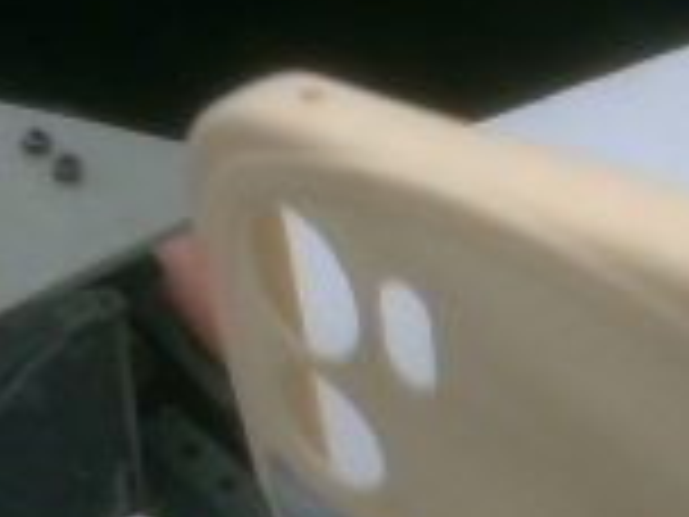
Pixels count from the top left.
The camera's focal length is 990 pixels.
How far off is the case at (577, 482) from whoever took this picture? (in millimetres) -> approx. 75 millimeters
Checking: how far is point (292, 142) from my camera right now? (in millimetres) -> approx. 78 millimeters
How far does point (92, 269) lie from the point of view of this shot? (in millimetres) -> approx. 146 millimeters
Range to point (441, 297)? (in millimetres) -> approx. 74 millimeters
